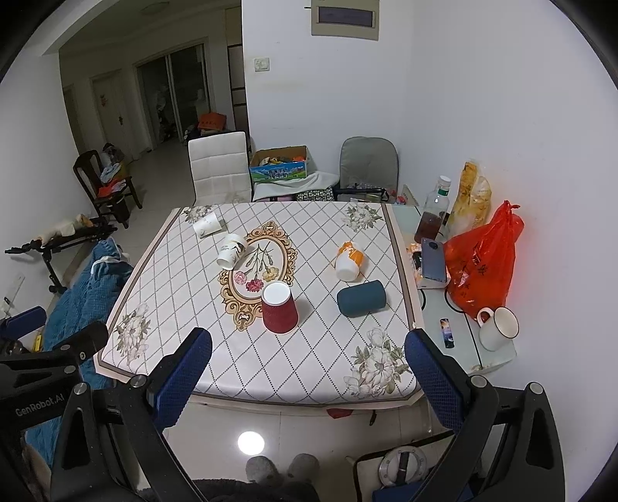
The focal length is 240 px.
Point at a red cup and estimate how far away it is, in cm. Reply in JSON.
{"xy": [278, 307], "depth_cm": 48.1}
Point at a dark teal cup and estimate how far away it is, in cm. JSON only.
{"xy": [361, 298], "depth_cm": 54.1}
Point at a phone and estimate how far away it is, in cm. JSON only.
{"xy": [432, 258], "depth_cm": 61.8}
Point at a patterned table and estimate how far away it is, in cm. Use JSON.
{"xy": [185, 270], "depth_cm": 67.8}
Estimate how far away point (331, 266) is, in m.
0.692
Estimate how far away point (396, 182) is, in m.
1.491
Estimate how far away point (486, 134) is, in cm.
52.6
